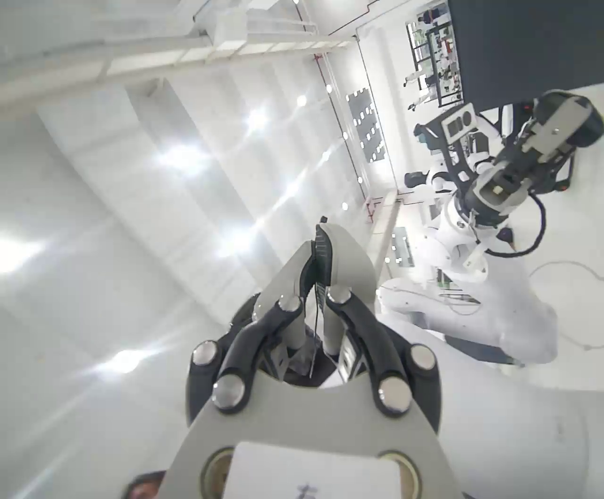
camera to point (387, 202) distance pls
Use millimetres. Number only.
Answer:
6771
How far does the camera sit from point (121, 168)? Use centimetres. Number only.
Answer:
229.3
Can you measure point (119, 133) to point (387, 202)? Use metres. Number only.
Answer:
6.264
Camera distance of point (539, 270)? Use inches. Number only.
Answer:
106.2
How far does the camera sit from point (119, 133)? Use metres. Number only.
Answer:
2.279
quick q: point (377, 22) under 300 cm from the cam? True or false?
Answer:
false
